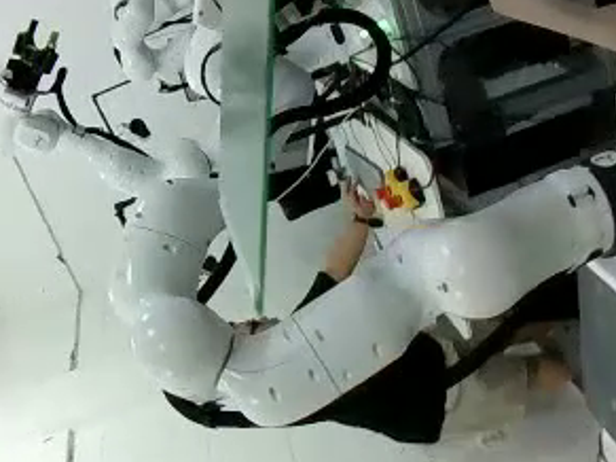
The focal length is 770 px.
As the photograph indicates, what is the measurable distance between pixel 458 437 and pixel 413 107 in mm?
1826

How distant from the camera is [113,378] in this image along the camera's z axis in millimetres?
4436

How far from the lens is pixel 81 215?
5.207 meters

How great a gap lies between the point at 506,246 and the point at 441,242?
0.075 m

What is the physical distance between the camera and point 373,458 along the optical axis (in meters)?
3.389

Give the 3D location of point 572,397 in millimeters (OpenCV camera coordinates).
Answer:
(1265, 752, 3394)

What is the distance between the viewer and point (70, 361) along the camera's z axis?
4701 millimetres

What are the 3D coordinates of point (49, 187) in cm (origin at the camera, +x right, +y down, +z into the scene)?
(-177.2, -31.3, 504.4)

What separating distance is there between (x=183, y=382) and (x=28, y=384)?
4131 millimetres

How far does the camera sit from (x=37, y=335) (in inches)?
200.27

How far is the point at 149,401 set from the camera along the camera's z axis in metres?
4.155

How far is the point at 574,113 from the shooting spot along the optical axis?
2494 mm

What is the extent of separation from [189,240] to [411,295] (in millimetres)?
268

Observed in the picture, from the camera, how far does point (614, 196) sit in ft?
2.815

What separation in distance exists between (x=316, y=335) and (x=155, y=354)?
7.15 inches

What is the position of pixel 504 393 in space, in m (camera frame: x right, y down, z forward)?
(0.877, 0.689, 3.222)

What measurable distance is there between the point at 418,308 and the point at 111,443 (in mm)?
3423

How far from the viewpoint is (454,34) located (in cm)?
187.9
